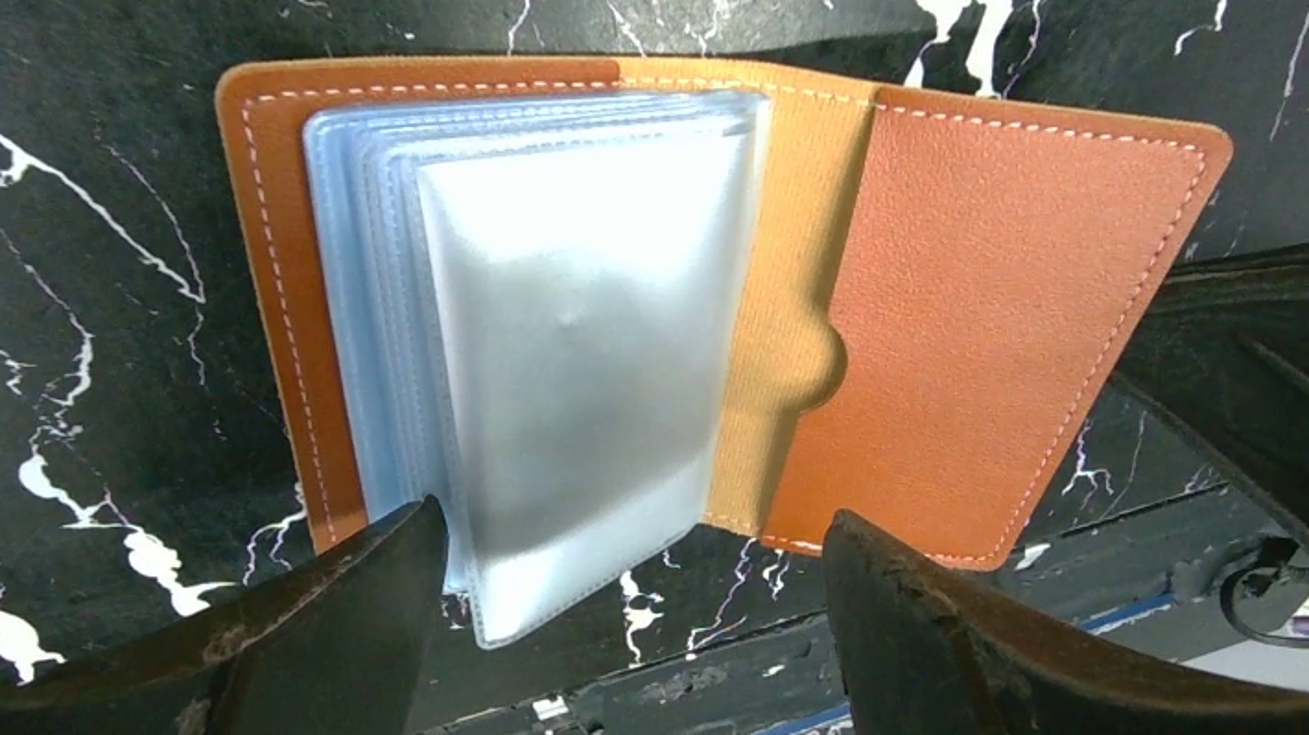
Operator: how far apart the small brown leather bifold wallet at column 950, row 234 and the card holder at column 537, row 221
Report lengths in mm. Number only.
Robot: 73
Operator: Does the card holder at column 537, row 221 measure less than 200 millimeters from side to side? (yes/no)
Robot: yes
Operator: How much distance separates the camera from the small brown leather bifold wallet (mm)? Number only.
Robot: 139
